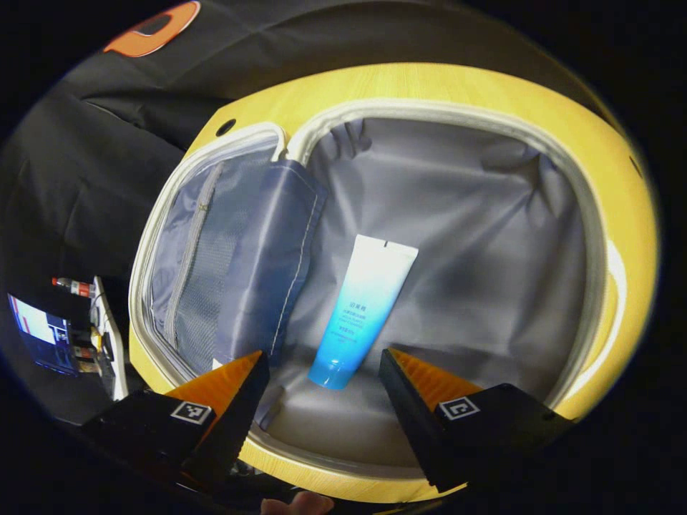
What's the straight distance from the surface at column 245, row 167 over to the surface at column 227, row 373 in mm? Reply in plain English.
Answer: That's roughly 205 mm.
How far away does the surface at column 305, row 115 sit from the point where this was shot in mm? Reply in plain English.
Answer: The camera is 274 mm from the surface at column 305, row 115.
What's the depth to the surface at column 283, row 296 in mm? Reply in plain English.
Answer: Its depth is about 142 mm.
How long would a straight line from the surface at column 189, row 385 to the surface at column 482, row 315 be in mm? Reply in plain English.
Answer: The distance is about 185 mm.
